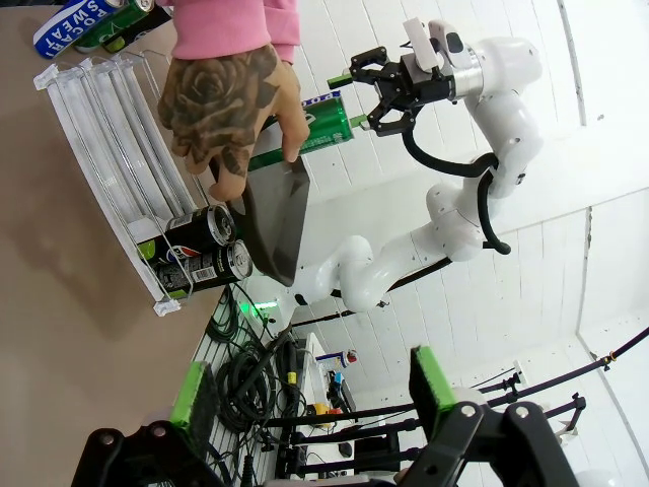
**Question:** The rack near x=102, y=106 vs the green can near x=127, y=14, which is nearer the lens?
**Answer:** the green can

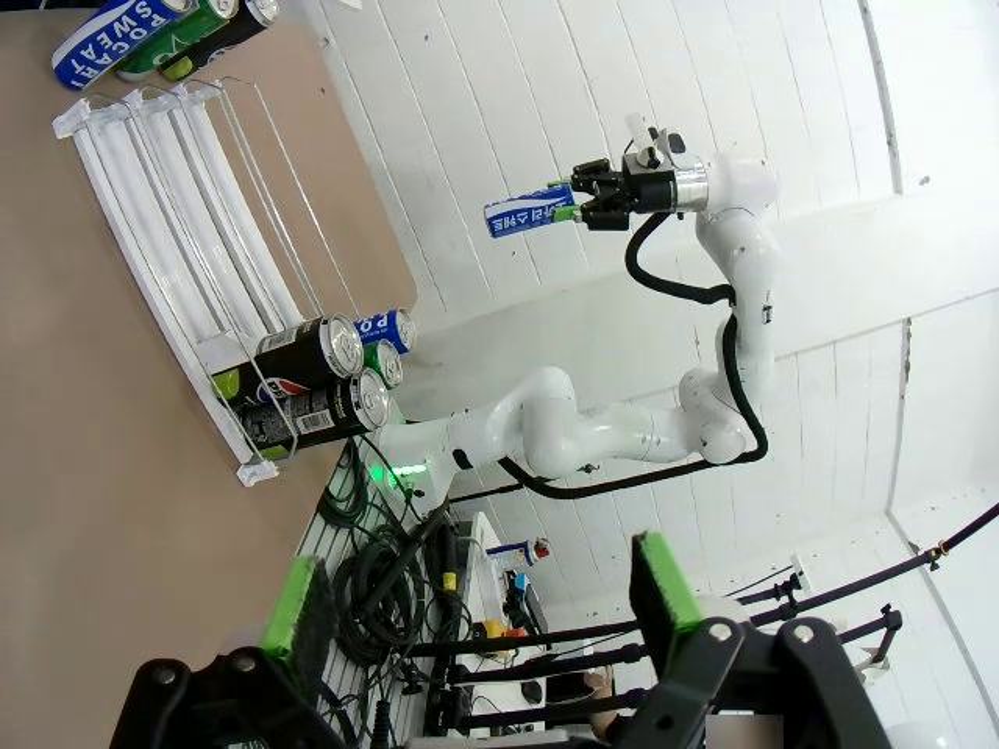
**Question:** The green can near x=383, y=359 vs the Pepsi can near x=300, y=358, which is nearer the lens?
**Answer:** the Pepsi can

